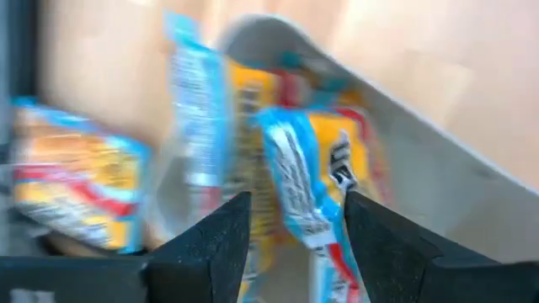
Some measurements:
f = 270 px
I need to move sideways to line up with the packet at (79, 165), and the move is 175 mm left.
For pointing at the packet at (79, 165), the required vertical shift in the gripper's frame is down.
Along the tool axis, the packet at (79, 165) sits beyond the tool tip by 116 mm.
